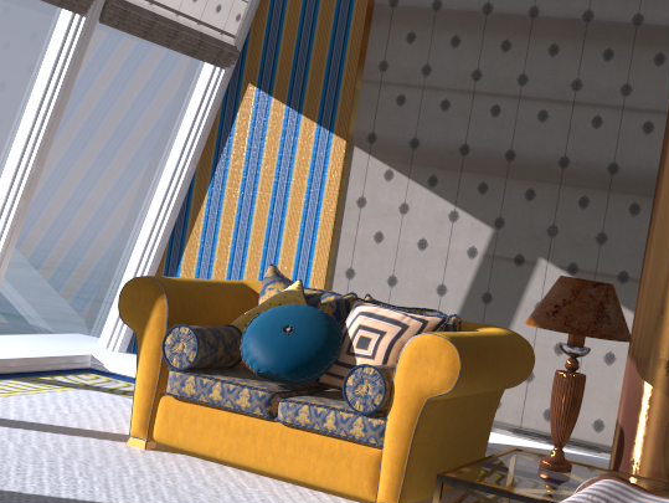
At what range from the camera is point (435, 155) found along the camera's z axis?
704 centimetres

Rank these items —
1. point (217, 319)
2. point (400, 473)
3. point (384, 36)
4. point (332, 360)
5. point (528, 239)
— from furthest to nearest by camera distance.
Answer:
point (384, 36), point (528, 239), point (217, 319), point (332, 360), point (400, 473)

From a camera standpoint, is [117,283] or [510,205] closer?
[510,205]

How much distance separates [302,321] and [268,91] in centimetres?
281

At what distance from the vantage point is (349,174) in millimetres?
7318

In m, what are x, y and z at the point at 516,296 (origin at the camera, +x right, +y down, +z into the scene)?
(1.13, 0.28, 6.74)

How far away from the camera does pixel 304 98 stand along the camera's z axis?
7.47 meters

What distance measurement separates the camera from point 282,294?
5.50m

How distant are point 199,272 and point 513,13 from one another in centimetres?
279

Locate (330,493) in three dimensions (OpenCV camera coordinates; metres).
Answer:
(-0.01, 1.10, 5.00)

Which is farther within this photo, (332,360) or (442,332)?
(332,360)

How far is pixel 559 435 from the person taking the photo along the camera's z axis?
4384 mm

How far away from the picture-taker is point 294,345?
5091 millimetres

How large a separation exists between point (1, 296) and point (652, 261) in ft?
91.8

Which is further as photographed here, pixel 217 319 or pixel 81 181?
pixel 81 181

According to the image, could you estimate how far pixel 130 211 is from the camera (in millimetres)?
32555

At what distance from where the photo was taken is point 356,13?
732 centimetres

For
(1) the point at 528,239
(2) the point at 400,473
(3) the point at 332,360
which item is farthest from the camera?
(1) the point at 528,239

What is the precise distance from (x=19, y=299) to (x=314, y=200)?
25188 millimetres

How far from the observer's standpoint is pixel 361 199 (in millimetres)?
7267

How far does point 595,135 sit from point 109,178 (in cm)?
2658

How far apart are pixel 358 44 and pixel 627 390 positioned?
3.45m

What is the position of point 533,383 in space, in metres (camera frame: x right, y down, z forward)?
(1.22, 0.81, 6.66)
